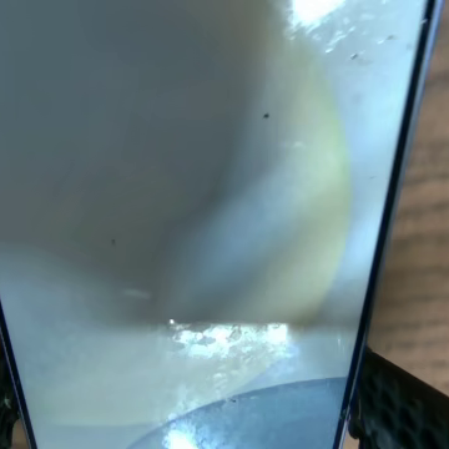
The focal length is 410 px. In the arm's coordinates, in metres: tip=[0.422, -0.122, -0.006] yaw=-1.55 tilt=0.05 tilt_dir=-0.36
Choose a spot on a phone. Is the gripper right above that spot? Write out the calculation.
Phone: at (181, 131)
Going straight down, the gripper lands at: (182, 368)
Error right in the image ~ -0.001 m
Error up in the image ~ 0.057 m
Image right, in the arm's axes = (cos(yaw), sin(yaw)) = (cos(-1.55), sin(-1.55)) = (0.021, -1.000)
Image up, in the arm's axes = (-sin(yaw), cos(yaw)) = (1.000, 0.021)
Move = error right * image right + error up * image up = -0.001 * (0.021, -1.000) + 0.057 * (1.000, 0.021) = (0.057, 0.002) m
New position = tip + move = (0.422, -0.122) + (0.057, 0.002) = (0.479, -0.120) m
Length of the move = sqrt(0.057**2 + 0.002**2) = 0.057 m
Lined up (within 0.02 m)? 0.057 >= 0.02, so no
